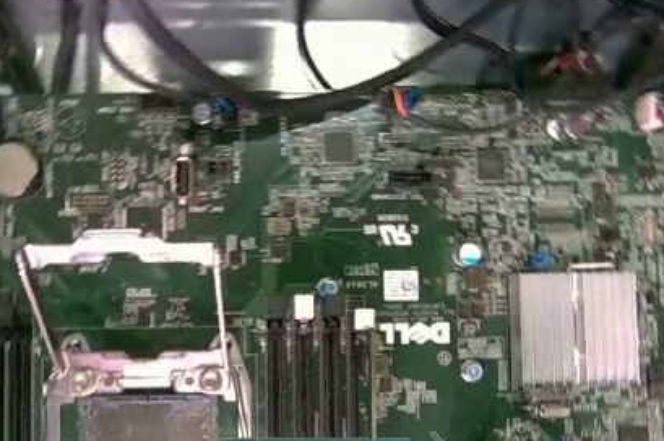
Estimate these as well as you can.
From the camera's view, the round coin battery seen at (10, 167) is not on which side of the finned silver heatsink: right or left?
right
If told to leave out the wider object, which of the finned silver heatsink or the round coin battery seen at (10, 167) would you keep?
the round coin battery
If one person said the finned silver heatsink is left of the round coin battery seen at (10, 167) and another said the round coin battery seen at (10, 167) is left of the finned silver heatsink, which claim would be wrong, the second claim or the first claim?
the first claim
